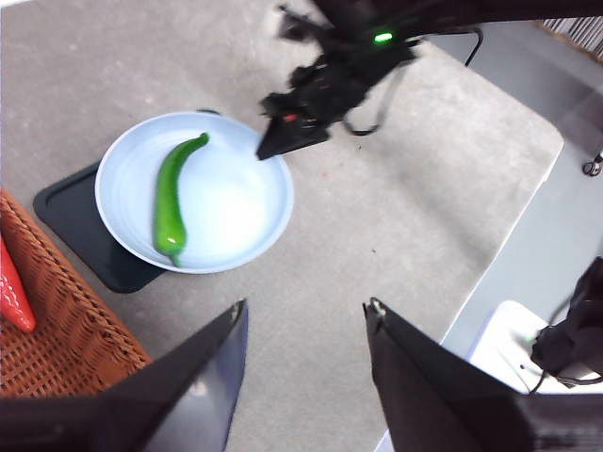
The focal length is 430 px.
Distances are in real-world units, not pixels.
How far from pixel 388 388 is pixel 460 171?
622 millimetres

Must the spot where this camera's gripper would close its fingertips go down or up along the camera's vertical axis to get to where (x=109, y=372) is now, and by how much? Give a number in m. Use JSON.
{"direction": "down", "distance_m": 0.097}

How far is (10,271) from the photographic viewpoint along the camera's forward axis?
388 millimetres

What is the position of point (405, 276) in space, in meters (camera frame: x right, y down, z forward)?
(0.122, 0.063, 0.538)

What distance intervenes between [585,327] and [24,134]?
0.663 metres

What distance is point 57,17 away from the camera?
65.8 cm

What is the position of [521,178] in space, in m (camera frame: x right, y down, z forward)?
(0.348, -0.079, 0.703)

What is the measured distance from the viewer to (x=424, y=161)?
26.45 inches

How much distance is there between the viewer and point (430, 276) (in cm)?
54.7

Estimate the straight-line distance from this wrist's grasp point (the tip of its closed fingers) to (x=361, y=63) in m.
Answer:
0.326

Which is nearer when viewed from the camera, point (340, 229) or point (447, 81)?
point (340, 229)

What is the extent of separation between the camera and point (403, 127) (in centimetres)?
70.8

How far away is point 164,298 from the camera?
448 millimetres

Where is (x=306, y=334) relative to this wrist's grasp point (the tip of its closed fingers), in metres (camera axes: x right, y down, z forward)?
(-0.003, 0.088, 0.339)

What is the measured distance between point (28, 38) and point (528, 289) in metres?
1.600

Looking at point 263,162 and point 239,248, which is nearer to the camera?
point 239,248

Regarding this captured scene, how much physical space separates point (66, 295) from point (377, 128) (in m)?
0.498

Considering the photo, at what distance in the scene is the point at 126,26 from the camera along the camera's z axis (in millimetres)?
685

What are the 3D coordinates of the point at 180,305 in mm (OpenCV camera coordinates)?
(-134, 83, 448)

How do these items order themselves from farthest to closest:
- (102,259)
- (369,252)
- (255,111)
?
(255,111)
(369,252)
(102,259)

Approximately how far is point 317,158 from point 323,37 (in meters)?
0.246

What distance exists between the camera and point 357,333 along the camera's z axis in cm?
47.8

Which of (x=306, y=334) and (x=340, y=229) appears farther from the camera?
(x=340, y=229)

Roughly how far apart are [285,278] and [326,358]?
0.332ft

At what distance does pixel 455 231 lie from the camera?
602 millimetres

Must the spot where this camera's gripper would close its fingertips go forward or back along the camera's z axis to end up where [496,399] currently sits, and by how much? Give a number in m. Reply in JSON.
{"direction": "back", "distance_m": 0.063}

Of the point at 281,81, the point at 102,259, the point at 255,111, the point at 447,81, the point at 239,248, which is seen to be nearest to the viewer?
the point at 102,259
